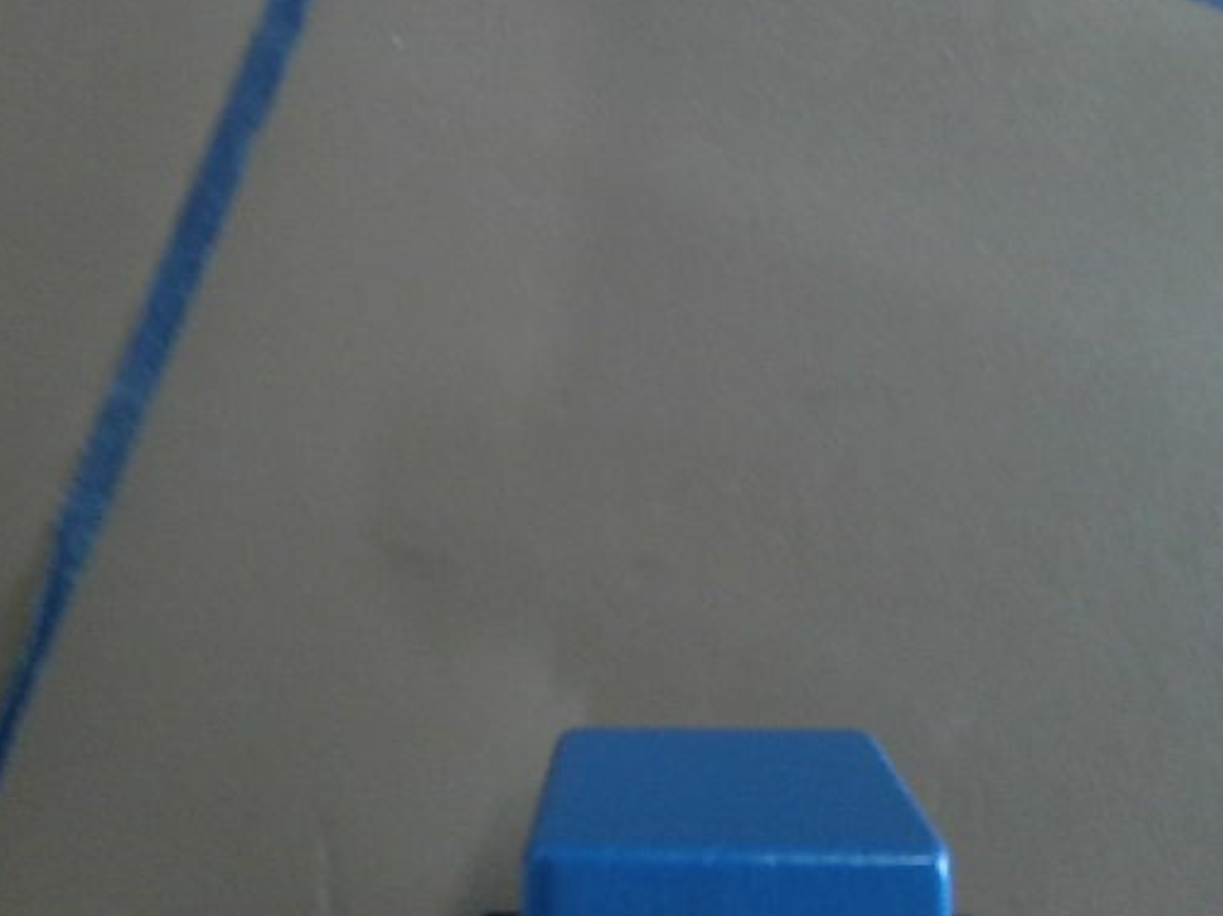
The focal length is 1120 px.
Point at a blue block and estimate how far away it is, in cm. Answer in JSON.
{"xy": [681, 842], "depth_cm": 13.8}
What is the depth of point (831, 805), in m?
0.151
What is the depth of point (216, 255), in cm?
23.8
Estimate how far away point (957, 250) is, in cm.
23.1
